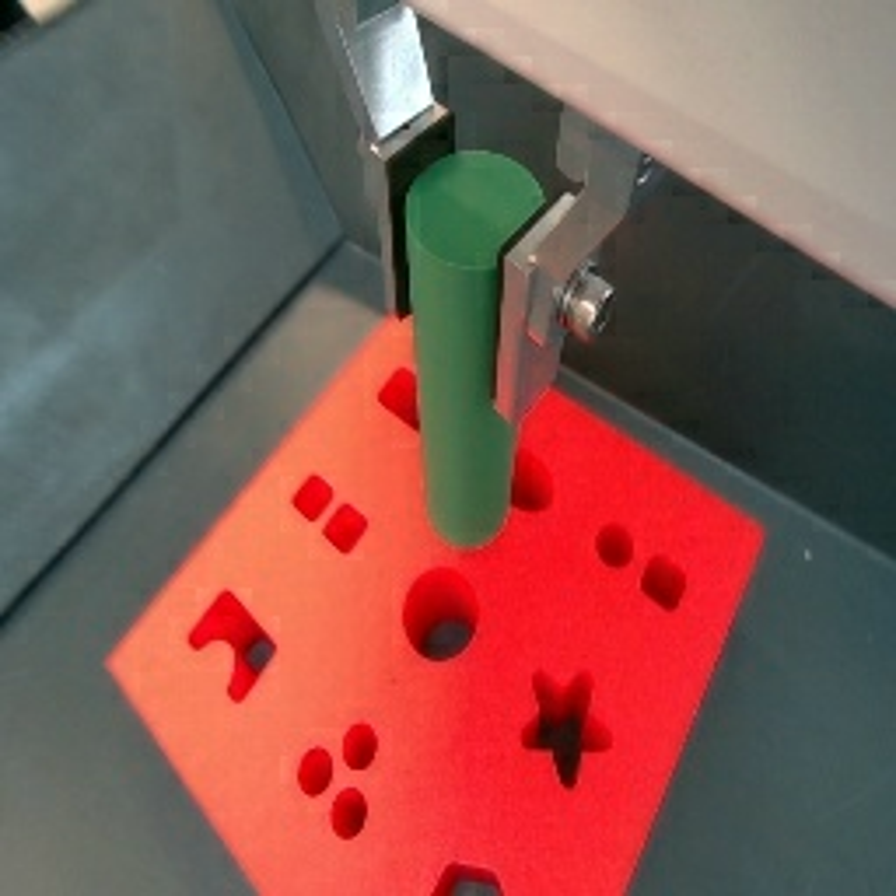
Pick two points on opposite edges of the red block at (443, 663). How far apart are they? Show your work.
Actual span: about 23.1 cm
Opposite edges: (220, 520), (659, 802)
Apparent span = sqrt((659 - 220)^2 + (802 - 520)^2) = 522 px
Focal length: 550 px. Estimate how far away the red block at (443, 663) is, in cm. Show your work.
Distance from the camera = focal length * actual span / apparent span = 550 * 23.1 / 522 = 24.3 cm
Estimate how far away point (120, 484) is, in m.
0.37
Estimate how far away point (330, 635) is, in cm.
25.8
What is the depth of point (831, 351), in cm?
27.4
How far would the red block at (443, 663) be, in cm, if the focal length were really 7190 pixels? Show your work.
Distance from the camera = focal length * actual span / apparent span = 7190 * 23.1 / 522 = 318.2 cm
